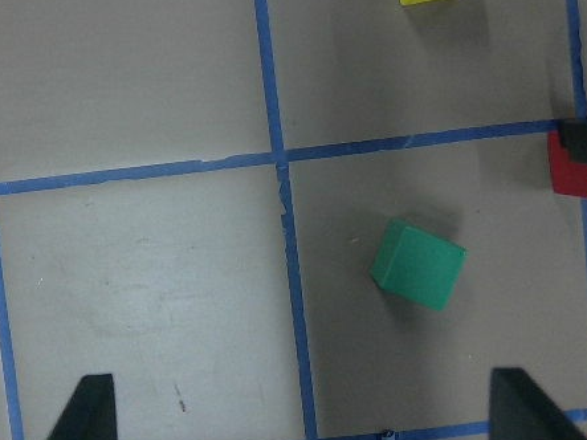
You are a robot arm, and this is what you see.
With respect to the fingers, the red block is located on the right.
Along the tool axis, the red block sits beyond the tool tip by 11.5 in.
